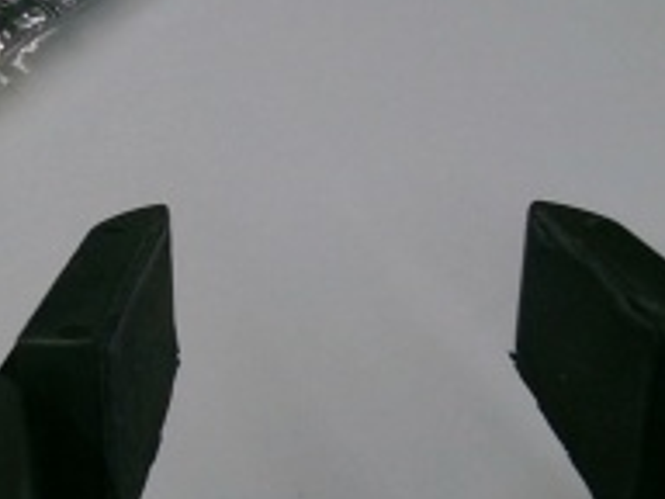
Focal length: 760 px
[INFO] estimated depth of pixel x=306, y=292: 26.3 centimetres
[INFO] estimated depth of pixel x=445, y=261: 27.7 centimetres
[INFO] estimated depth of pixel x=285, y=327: 25.4 centimetres
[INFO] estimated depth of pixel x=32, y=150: 29.3 centimetres
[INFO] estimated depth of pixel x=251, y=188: 29.1 centimetres
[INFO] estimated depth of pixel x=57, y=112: 30.8 centimetres
